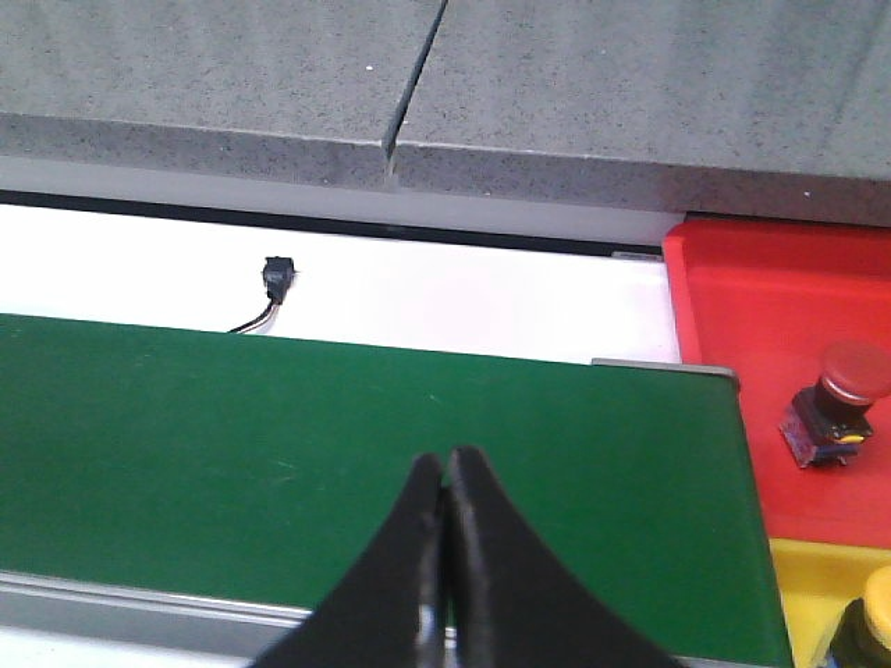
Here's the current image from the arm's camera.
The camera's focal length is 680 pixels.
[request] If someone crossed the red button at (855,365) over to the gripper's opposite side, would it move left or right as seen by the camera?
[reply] left
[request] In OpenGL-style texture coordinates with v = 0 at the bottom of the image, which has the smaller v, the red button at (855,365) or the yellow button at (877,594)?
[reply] the yellow button
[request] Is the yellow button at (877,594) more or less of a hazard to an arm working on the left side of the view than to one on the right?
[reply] less
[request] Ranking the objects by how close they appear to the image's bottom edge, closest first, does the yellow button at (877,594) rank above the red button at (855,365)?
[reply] yes
